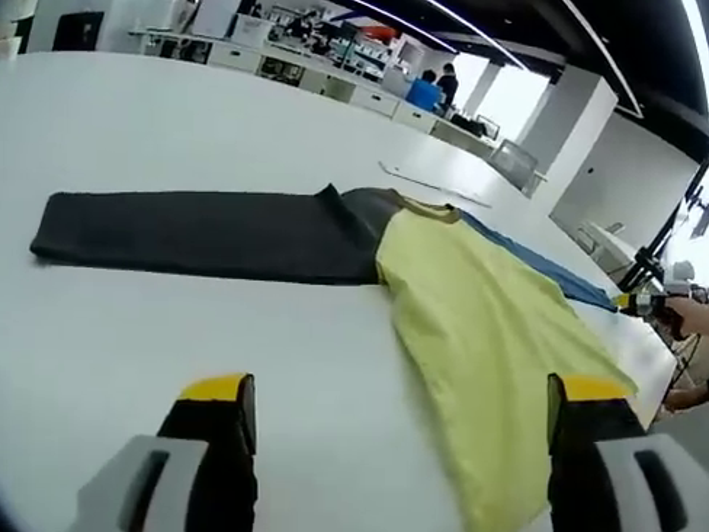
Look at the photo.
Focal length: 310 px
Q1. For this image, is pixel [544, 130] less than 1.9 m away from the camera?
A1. No

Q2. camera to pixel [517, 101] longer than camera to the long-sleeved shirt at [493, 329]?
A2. Yes

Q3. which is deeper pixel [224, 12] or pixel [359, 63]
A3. Pixel [359, 63]

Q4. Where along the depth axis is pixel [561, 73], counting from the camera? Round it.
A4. 3.5 m

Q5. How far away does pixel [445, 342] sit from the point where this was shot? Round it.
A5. 0.2 m

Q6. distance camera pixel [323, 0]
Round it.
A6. 4.4 m

